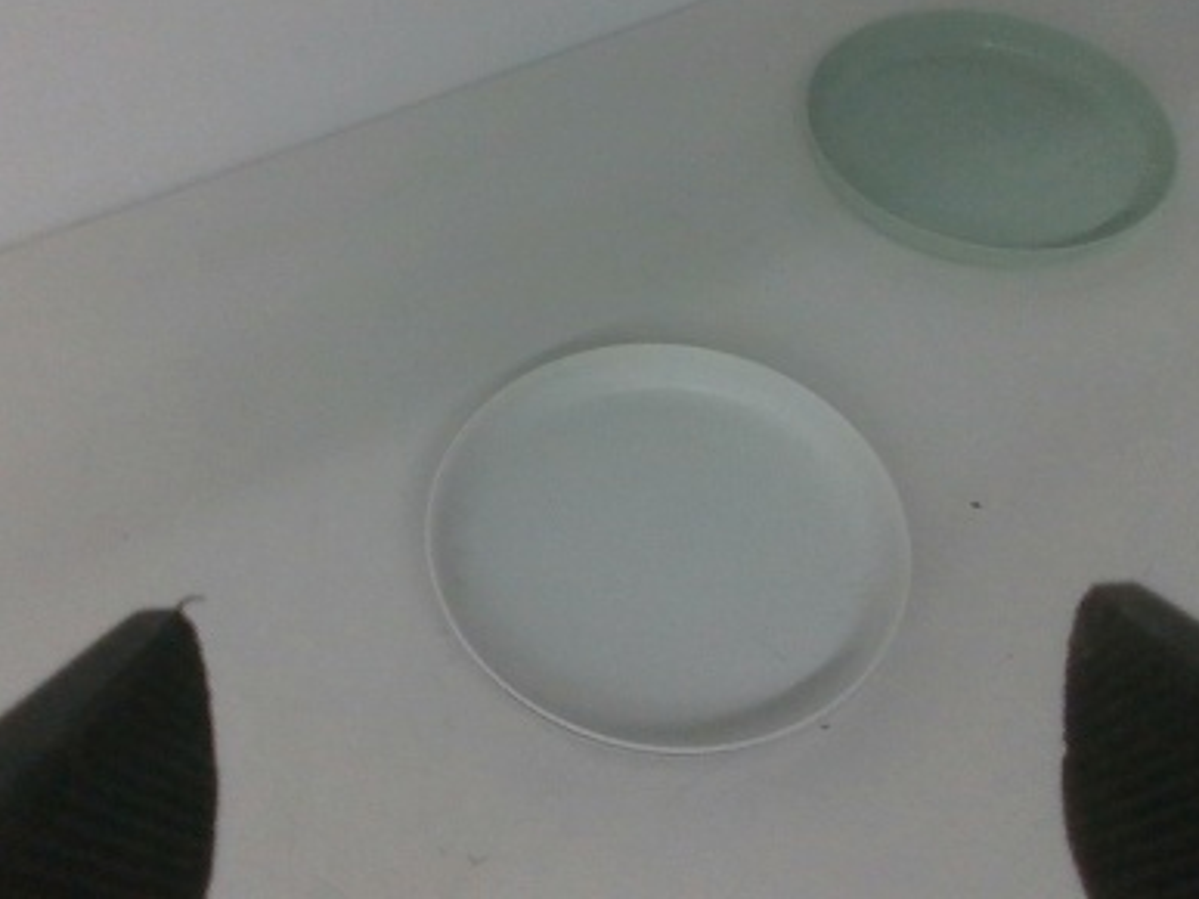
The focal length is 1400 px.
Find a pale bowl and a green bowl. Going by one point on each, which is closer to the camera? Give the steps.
Pale bowl: pixel (661, 544), depth: about 56.0 cm
Green bowl: pixel (992, 131), depth: about 72.4 cm
Depths: 56.0 < 72.4
Answer: pale bowl
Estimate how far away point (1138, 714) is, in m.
0.10
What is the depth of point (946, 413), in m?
0.61
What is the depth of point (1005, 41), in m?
0.76
